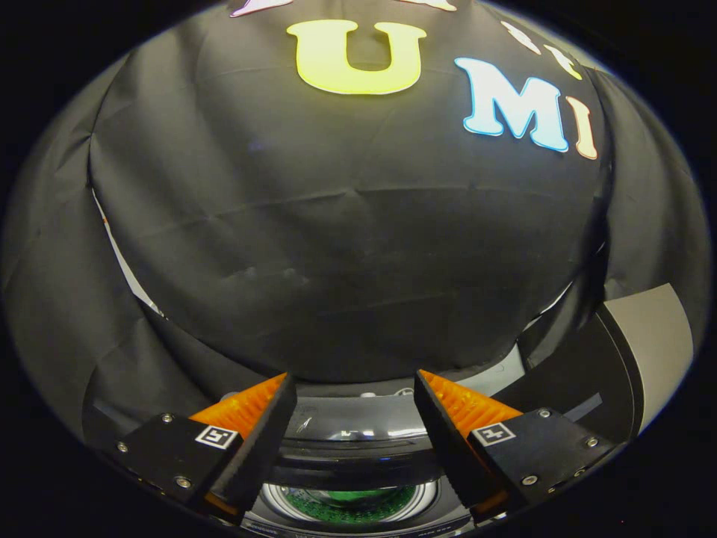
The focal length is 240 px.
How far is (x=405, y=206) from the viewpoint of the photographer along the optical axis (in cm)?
57.1

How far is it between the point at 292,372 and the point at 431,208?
0.786 metres

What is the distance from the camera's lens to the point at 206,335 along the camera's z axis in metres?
0.578

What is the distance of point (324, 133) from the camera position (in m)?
0.440

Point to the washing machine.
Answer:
[647,351]

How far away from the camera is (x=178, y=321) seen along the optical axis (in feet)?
1.689

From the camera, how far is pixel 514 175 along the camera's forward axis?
1.716ft

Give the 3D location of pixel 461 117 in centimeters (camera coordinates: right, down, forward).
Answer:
(24.9, -42.6, 44.4)

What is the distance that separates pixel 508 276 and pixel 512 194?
0.332 meters

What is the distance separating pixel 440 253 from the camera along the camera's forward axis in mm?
657

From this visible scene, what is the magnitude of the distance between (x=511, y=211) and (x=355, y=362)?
31.28 inches

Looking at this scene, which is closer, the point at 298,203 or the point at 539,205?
the point at 298,203

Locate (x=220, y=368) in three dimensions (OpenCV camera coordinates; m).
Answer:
(-0.441, 0.356, 0.630)

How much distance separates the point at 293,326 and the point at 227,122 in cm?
63.5

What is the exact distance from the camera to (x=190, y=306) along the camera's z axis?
510 mm

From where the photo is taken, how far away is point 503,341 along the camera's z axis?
0.986 m

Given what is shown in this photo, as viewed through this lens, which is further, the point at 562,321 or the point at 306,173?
the point at 562,321

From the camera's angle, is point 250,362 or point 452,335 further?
point 452,335
